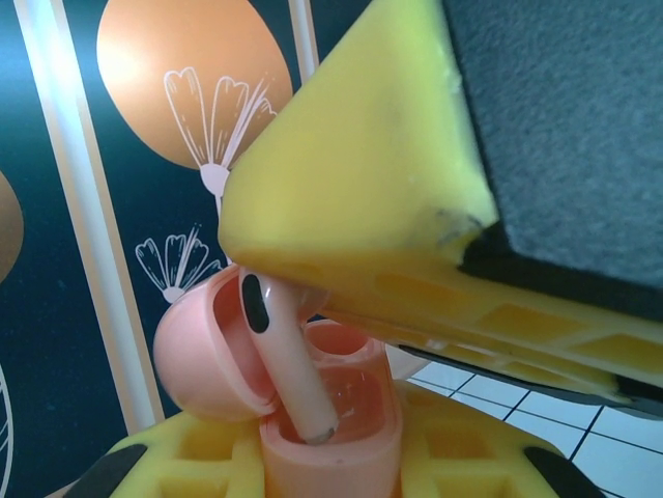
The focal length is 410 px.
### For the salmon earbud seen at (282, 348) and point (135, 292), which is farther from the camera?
point (135, 292)

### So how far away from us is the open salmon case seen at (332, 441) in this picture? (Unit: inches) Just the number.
2.4

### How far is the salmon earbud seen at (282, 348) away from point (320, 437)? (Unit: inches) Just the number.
0.6

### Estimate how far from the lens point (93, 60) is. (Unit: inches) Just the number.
17.5

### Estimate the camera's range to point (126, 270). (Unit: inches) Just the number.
18.5

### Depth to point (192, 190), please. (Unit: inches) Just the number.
20.5

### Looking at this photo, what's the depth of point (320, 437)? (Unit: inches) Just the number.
2.3

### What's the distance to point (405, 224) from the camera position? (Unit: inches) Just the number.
1.3

